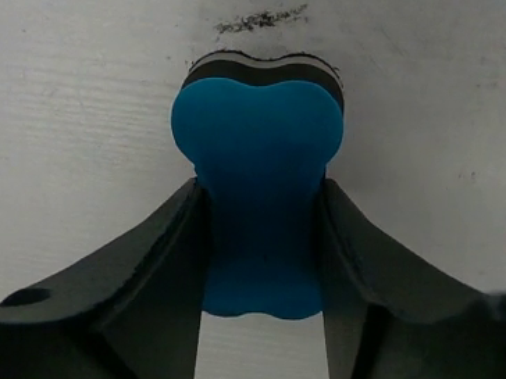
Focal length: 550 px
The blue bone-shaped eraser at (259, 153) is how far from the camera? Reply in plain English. About 131 mm.
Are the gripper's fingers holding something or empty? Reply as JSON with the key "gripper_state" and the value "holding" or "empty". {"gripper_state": "holding"}
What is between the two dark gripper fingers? The blue eraser
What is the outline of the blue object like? Bone-like, with a narrower middle
